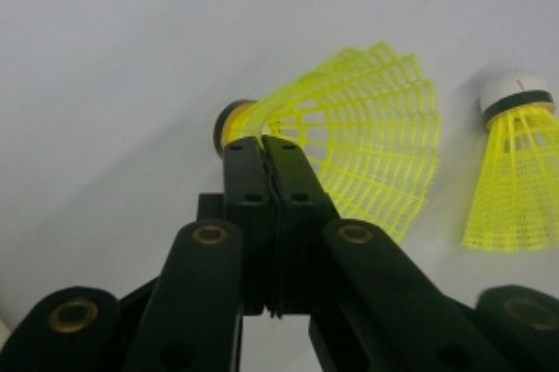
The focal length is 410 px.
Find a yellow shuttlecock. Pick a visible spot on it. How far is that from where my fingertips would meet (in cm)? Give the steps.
Where the fingertips would meet: at (264, 214), depth ~ 11.4 cm
Yellow shuttlecock: at (550, 191), depth ~ 16.0 cm
Forward = object depth - fingertip depth = 16.0 - 11.4 = 4.6 cm
Right of the fingertips ~ 11.8 cm
Down from the fingertips ~ -0.6 cm
Total distance = sqrt(forward**2 + right**2 + down**2) = sqrt(4.6**2 + 11.8**2 + (-0.6)**2) = 12.7 cm
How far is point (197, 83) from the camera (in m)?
0.203
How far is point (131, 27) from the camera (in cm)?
20.6
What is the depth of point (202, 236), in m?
0.080
